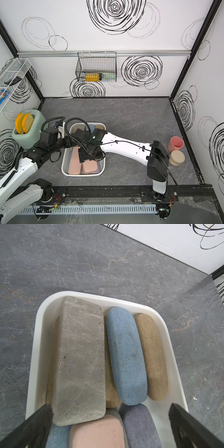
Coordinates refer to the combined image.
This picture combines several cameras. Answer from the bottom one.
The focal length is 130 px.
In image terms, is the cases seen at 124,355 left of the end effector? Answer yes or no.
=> no
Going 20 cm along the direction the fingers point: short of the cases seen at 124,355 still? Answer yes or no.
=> no
